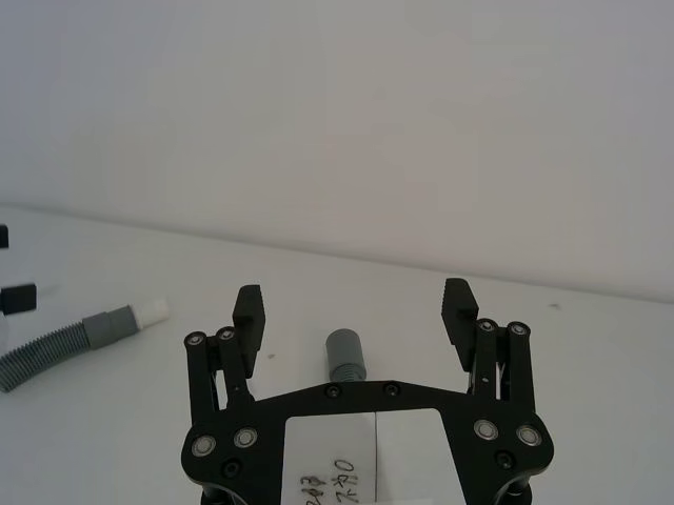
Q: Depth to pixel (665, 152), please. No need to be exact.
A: 13 in
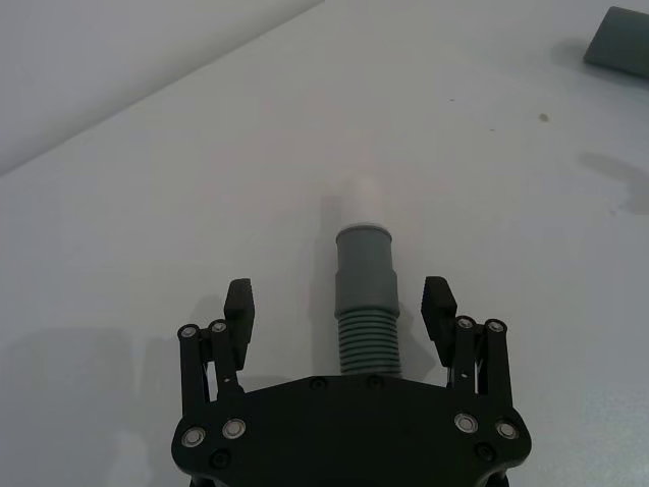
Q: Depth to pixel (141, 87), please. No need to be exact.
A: 9 in
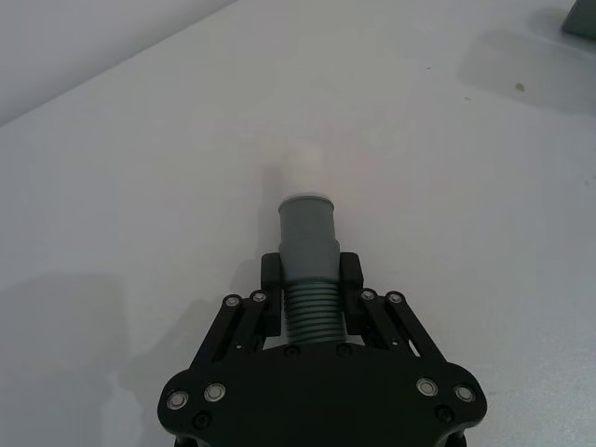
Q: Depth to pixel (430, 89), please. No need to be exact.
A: 8 in
